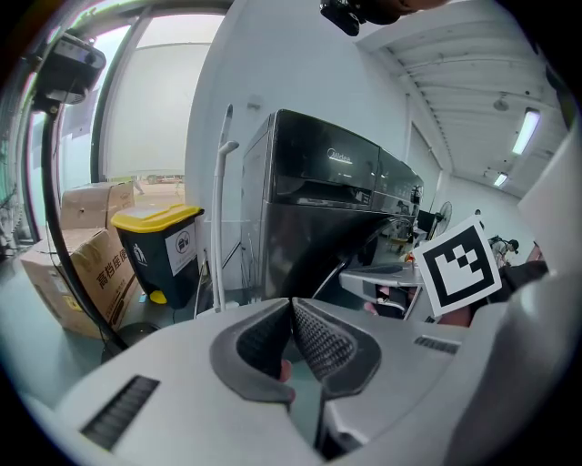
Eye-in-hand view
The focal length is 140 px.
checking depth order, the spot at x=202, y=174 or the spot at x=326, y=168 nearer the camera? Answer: The spot at x=326, y=168 is closest.
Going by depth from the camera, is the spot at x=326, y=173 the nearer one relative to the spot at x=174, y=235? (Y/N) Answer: Y.
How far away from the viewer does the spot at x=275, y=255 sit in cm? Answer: Close to 23.1cm.
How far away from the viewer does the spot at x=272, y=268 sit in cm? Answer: Estimated at 23.9cm.
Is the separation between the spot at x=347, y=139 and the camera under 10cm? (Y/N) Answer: N.
